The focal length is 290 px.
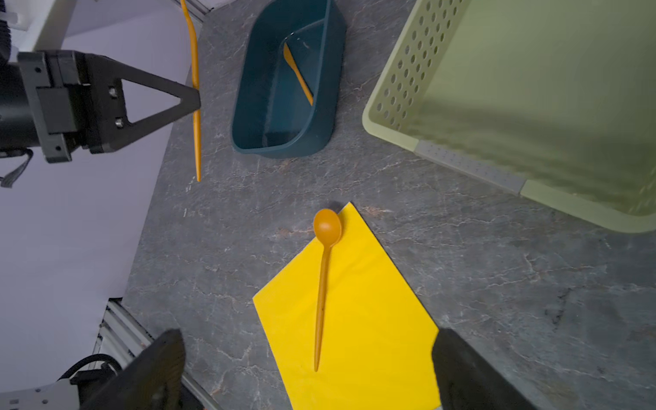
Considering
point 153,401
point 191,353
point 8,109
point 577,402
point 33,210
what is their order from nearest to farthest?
point 153,401
point 8,109
point 577,402
point 191,353
point 33,210

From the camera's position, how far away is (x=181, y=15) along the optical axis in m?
0.71

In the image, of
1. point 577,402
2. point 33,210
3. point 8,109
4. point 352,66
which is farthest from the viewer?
point 33,210

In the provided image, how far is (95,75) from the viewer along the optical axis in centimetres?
19.0

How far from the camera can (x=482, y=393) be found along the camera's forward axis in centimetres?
7.2

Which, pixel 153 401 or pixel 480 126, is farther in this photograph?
pixel 480 126

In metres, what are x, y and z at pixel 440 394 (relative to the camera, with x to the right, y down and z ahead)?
(0.033, 0.052, 0.095)

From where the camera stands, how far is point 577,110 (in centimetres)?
26.2

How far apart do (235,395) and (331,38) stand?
47.9cm

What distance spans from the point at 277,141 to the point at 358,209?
184mm

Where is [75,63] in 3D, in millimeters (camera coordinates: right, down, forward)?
(-163, -85, 169)

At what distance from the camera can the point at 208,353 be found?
466mm

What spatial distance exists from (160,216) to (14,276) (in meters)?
0.27

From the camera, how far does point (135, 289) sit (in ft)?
2.08

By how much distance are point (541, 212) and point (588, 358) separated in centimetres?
10.5

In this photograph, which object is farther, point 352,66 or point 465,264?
point 352,66

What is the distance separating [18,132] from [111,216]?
0.55 meters

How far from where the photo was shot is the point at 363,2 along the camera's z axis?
0.42m

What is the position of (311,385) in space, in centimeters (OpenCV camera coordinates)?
(-2.1, 19.5, 35.7)

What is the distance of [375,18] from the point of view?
403 millimetres

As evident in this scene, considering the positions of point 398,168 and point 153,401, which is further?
point 398,168

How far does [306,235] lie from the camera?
1.316 ft

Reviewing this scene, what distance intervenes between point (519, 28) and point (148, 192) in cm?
76.6
